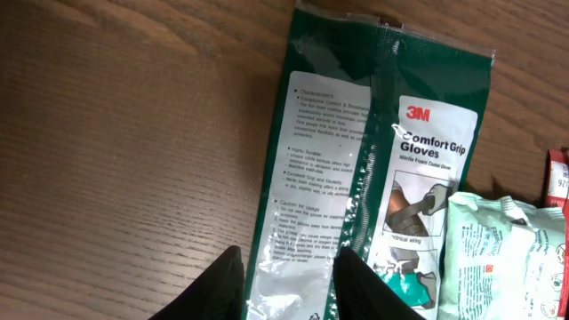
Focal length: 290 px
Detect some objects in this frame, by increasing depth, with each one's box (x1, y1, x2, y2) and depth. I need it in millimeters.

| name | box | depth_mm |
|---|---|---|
| green glove package | [243, 4, 493, 320] | 177 |
| white green plastic packet | [438, 193, 565, 320] | 183 |

